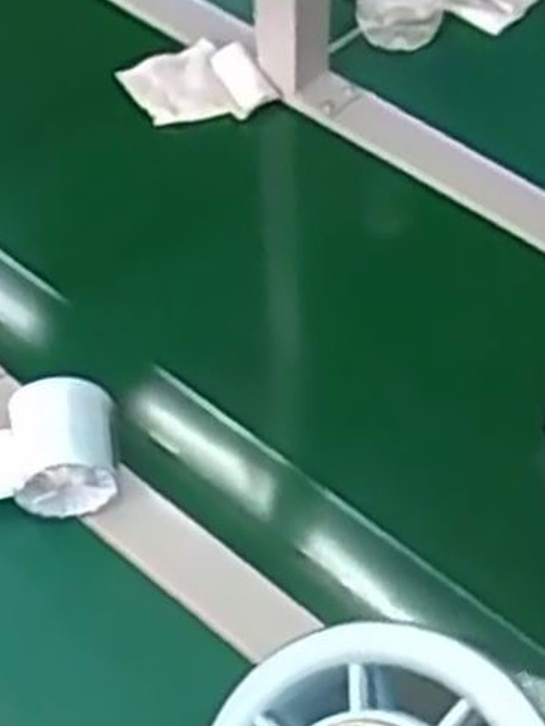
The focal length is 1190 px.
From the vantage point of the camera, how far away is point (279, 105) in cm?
87.3

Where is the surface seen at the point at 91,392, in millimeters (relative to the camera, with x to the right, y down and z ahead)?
(-98, 17, 650)

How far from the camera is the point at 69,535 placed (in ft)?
2.107

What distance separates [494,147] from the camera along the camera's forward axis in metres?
0.874

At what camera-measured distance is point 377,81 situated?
90.0cm

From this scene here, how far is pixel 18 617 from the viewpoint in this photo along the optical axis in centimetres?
63.6

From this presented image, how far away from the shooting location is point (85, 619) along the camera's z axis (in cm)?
64.0

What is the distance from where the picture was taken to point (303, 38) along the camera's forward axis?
0.847 metres

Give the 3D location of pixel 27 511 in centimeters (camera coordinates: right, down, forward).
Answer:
(-13.2, 8.0, 63.8)

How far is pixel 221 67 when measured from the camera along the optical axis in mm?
870

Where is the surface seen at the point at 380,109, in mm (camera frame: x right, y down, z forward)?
(76, -176, 858)

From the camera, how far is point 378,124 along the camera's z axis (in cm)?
86.8

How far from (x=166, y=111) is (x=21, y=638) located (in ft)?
1.286
